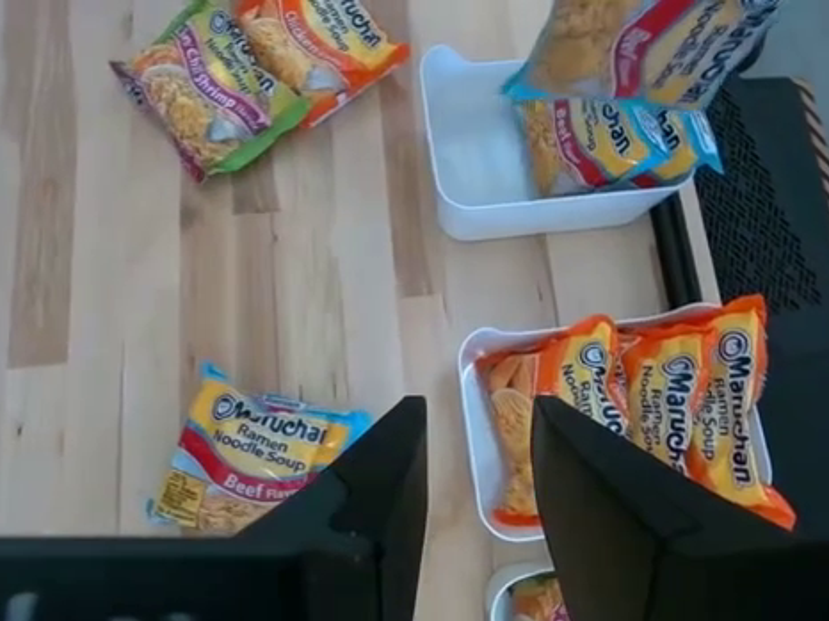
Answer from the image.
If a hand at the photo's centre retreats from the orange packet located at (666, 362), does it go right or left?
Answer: Left.
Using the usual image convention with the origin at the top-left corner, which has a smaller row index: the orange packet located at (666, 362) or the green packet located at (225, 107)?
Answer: The green packet.
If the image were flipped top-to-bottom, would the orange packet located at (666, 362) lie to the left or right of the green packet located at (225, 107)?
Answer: Right.
